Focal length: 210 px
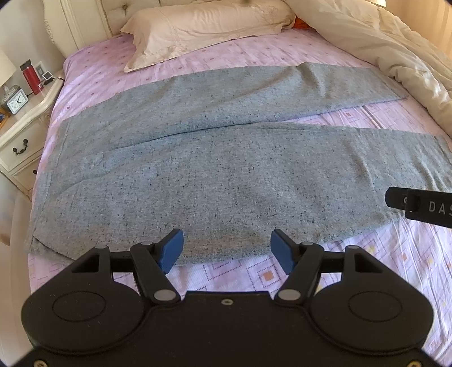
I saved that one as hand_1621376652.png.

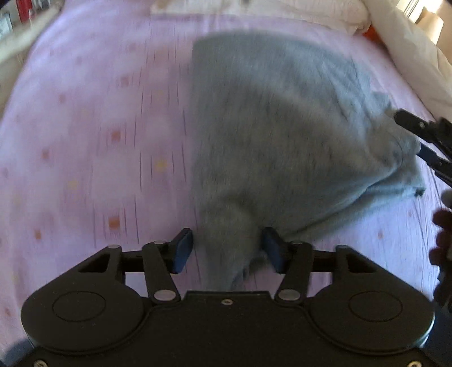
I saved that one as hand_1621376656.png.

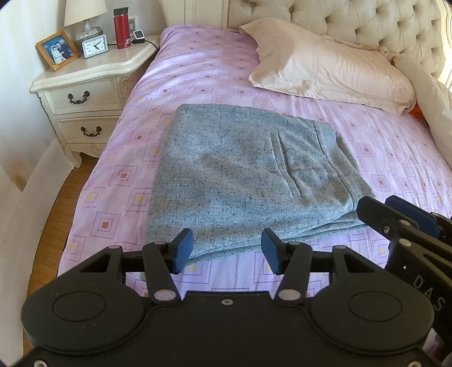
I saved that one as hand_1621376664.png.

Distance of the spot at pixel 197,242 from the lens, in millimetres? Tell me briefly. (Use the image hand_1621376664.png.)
About 199 mm from the camera.
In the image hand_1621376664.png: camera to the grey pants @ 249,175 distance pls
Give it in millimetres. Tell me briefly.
Around 227 mm.
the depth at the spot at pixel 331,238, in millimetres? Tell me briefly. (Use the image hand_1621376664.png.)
Somewhere near 223 mm.
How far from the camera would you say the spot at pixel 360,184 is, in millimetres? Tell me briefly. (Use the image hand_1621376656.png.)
165 mm.
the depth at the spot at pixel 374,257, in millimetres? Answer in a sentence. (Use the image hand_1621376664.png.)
The camera is 209 mm from the spot at pixel 374,257.
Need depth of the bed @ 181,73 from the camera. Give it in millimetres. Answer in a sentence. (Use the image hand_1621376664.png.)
I'd say 466 mm.
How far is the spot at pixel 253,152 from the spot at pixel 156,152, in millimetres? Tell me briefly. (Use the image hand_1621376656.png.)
79 mm or so.
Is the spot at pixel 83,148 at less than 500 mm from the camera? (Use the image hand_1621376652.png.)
yes
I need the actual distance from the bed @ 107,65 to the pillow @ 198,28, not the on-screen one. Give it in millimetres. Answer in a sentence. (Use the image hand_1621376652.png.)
It comes to 334 mm.
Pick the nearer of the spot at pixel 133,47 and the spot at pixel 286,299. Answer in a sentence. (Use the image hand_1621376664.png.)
The spot at pixel 286,299 is closer to the camera.
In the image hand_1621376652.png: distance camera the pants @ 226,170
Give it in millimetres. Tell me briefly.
263 mm, roughly.
